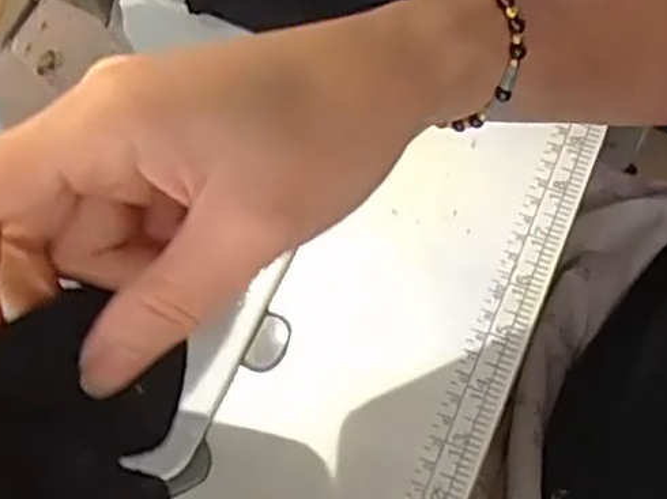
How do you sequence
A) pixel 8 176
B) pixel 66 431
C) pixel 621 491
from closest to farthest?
pixel 8 176
pixel 66 431
pixel 621 491

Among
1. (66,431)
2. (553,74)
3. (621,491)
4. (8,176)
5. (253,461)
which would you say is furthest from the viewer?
(621,491)

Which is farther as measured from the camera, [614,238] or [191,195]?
[614,238]

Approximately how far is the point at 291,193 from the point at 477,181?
20.3cm

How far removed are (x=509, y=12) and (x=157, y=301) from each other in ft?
0.422

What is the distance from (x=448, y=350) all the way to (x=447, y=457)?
1.85 inches

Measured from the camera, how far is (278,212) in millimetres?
196

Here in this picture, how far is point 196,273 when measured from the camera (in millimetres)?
200

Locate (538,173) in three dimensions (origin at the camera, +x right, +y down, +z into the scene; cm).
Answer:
(10.0, -3.7, 38.0)

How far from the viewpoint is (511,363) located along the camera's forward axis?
0.356 meters

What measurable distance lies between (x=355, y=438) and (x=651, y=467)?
0.146m

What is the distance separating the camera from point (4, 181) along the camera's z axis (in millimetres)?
192

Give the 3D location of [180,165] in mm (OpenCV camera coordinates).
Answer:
(-34, -20, 196)

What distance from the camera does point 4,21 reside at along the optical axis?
0.239 metres

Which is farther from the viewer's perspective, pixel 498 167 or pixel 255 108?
pixel 498 167

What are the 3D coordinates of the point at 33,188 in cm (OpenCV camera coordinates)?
(-6.4, -1.4, 19.3)

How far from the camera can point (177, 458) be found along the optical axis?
0.365 metres

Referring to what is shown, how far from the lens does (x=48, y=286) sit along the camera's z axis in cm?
21.8

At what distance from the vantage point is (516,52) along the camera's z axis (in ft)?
0.783

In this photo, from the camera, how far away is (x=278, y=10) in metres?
0.404

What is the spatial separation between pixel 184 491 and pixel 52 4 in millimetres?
205

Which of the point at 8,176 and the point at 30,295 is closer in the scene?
the point at 8,176

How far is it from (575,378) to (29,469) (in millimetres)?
391
